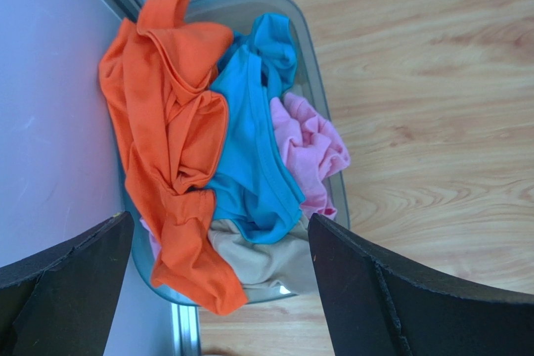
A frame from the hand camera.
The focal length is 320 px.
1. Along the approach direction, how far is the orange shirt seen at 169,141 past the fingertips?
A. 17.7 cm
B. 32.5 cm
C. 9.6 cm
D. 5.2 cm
A
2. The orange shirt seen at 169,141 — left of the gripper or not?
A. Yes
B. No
A
